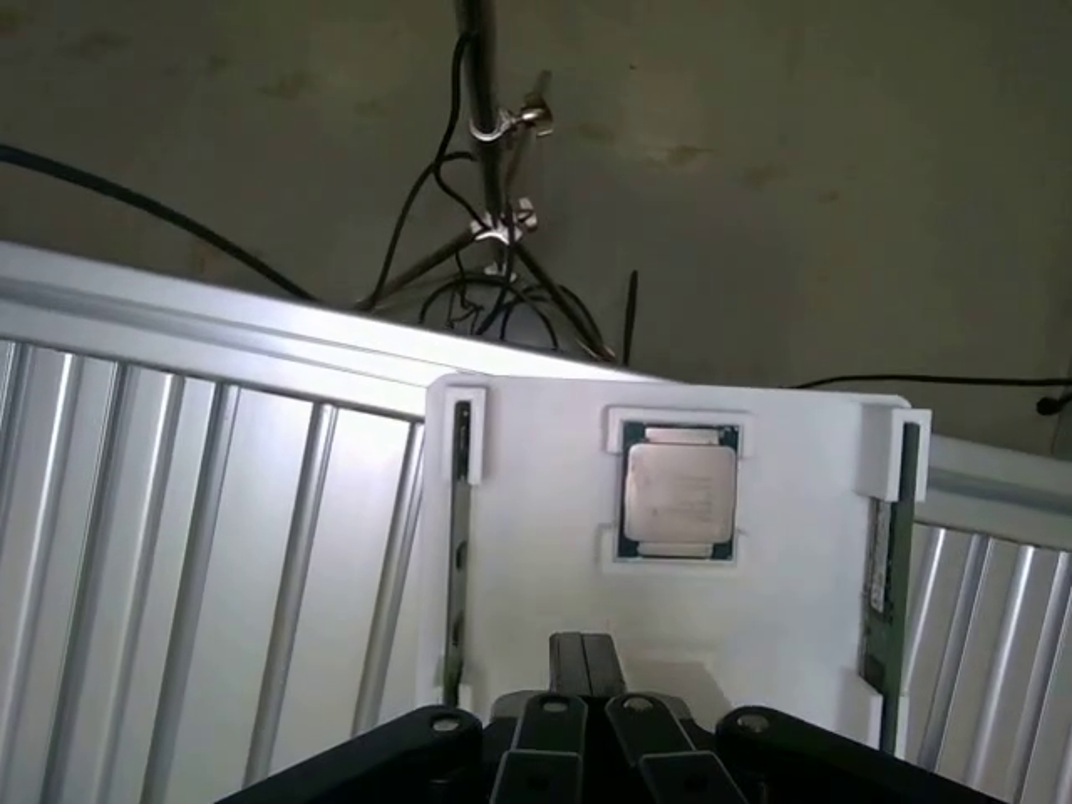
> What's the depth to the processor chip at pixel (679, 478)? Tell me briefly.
Around 24.9 centimeters.
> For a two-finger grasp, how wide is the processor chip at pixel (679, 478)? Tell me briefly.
That'd be about 4.2 centimeters.
